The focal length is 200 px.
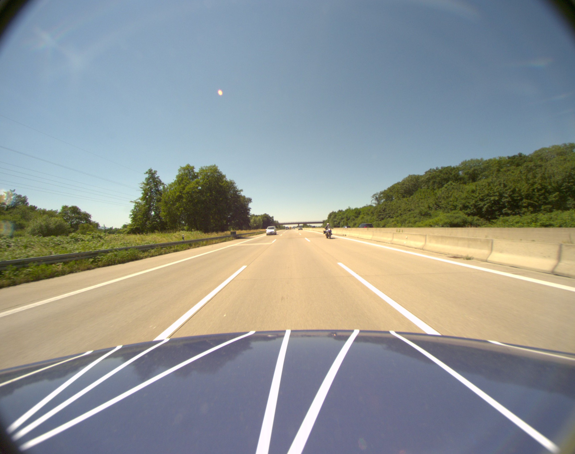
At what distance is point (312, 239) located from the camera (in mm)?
24530

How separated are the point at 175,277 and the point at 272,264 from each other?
148 inches

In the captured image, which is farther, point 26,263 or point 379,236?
point 379,236

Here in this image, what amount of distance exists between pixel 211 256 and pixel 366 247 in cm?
1011

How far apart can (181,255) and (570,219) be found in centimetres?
3963

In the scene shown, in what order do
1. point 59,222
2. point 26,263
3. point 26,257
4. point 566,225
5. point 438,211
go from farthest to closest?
1. point 59,222
2. point 438,211
3. point 566,225
4. point 26,257
5. point 26,263

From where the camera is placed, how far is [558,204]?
36.2 meters

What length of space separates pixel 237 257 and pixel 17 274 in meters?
7.80

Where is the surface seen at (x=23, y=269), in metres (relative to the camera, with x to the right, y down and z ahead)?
(-9.21, 1.41, 7.01)

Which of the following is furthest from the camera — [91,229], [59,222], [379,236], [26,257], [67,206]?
[67,206]

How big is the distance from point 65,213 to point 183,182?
73.0m

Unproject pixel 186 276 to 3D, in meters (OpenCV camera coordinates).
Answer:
(-3.67, 1.70, 7.25)

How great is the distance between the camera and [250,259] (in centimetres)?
1072

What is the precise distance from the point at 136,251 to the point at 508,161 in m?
114

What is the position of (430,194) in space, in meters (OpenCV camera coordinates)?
(47.21, -11.56, 67.12)

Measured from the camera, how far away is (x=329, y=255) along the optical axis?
1088 cm

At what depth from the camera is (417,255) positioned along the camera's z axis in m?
9.70

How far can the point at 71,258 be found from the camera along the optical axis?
8.59 metres

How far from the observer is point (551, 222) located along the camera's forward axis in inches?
950

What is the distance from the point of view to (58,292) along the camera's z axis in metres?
5.90

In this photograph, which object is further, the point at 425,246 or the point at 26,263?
the point at 425,246

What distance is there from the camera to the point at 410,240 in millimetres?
12203

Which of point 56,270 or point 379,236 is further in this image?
point 379,236
